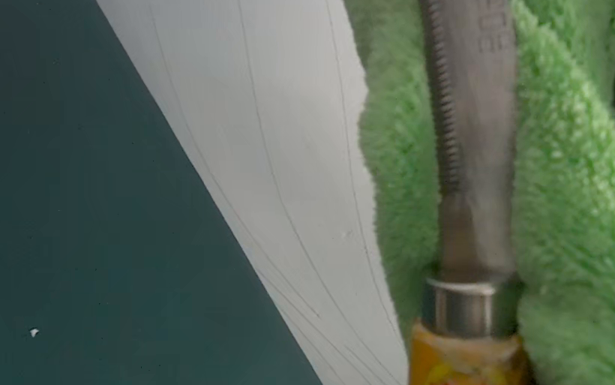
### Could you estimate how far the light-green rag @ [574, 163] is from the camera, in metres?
0.060

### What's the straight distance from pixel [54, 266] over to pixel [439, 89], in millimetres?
348

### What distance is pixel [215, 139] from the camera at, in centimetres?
61.1

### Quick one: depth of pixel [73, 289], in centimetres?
37.2

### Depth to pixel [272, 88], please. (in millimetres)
593

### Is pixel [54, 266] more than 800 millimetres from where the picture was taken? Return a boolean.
False

